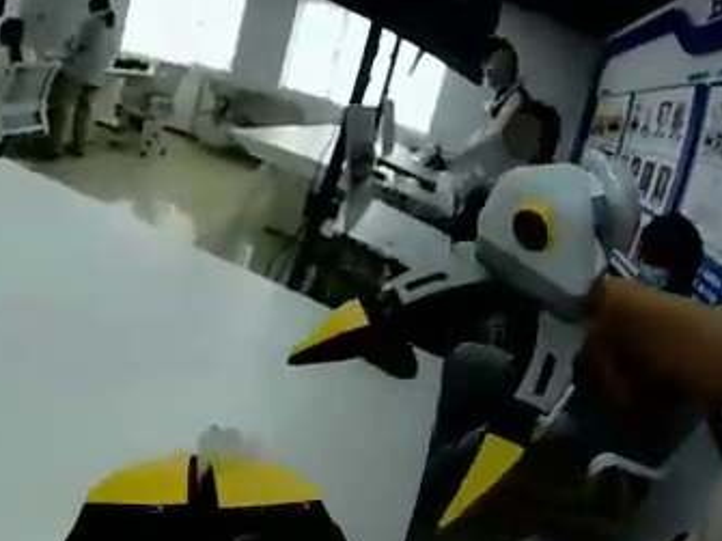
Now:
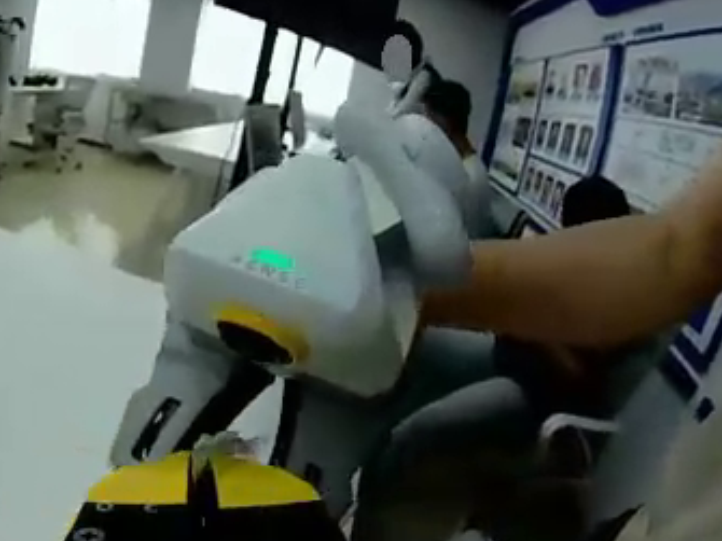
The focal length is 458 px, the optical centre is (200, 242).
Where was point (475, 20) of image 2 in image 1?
[566, 45]
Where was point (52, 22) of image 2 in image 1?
[147, 8]
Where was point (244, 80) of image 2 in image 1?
[341, 83]
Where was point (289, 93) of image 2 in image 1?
[382, 101]
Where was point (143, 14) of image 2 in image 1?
[238, 8]
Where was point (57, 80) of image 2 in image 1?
[148, 65]
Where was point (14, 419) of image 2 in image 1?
[89, 382]
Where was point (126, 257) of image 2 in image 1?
[206, 244]
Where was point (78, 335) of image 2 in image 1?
[161, 309]
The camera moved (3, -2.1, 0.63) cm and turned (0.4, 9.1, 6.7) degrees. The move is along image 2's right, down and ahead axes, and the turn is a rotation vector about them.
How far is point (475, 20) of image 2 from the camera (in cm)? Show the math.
In image 1: (566, 45)
Lens distortion: too large to triangulate
Depth by eye ≈ 356.6 cm
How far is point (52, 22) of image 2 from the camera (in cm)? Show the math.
In image 1: (147, 8)
Lens distortion: too large to triangulate
Depth by eye ≈ 516.3 cm
